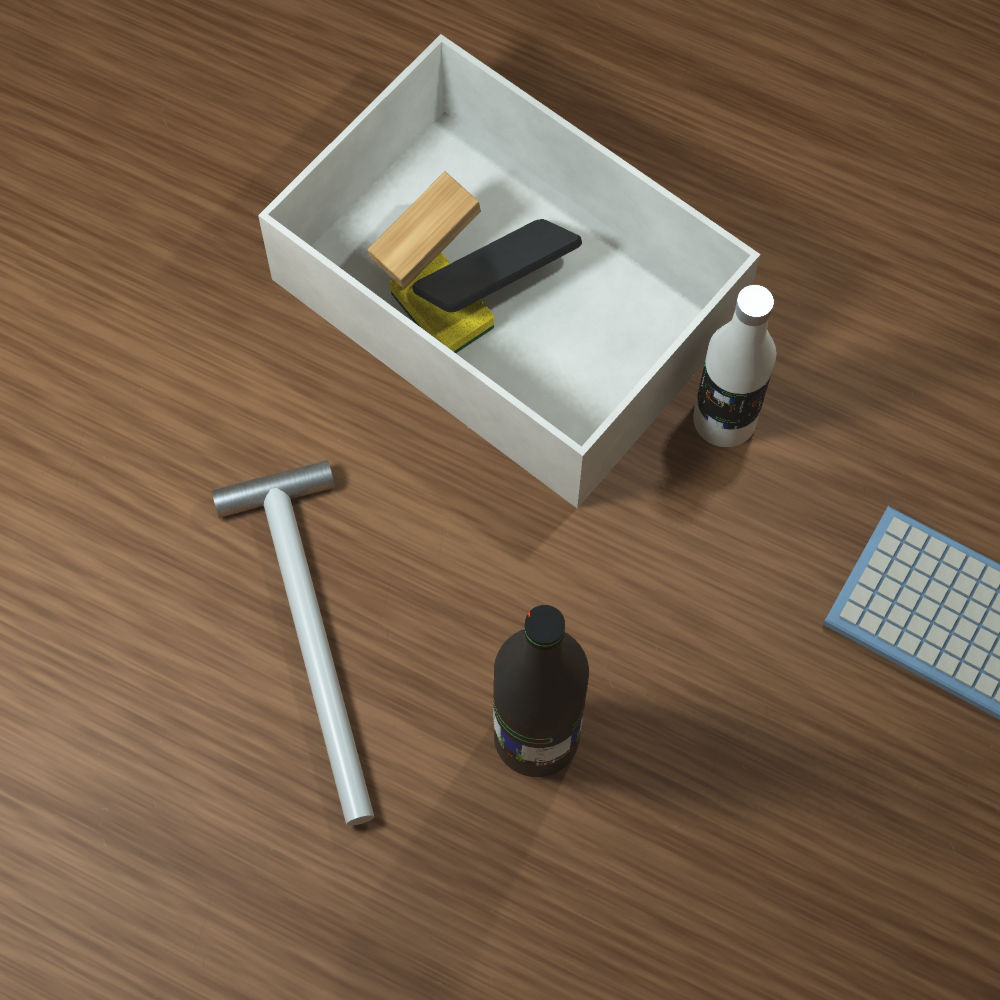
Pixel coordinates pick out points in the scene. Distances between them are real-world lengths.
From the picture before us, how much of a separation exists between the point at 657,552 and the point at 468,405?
22.0 centimetres

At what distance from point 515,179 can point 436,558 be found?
0.41 meters

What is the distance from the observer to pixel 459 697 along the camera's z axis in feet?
5.62

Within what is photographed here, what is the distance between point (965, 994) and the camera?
63.62 inches

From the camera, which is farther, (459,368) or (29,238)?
(29,238)

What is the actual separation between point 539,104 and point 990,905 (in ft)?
2.73

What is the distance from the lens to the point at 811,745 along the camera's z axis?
169.9cm

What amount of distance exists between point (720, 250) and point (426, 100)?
0.34 metres

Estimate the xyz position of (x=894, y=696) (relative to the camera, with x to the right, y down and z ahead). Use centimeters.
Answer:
(35.1, 17.5, 171.6)

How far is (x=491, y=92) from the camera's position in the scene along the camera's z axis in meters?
1.85

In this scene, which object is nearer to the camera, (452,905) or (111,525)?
(452,905)

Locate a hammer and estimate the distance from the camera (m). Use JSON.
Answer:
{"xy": [306, 616], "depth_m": 1.717}

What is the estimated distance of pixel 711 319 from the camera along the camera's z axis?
1.75m

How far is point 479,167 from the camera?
192.4cm

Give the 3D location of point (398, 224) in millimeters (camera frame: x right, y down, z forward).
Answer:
(-96, -260, 1821)

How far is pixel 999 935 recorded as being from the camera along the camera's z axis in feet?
5.36

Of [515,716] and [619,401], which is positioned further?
[619,401]

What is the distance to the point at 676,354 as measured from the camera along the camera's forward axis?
1.73 metres
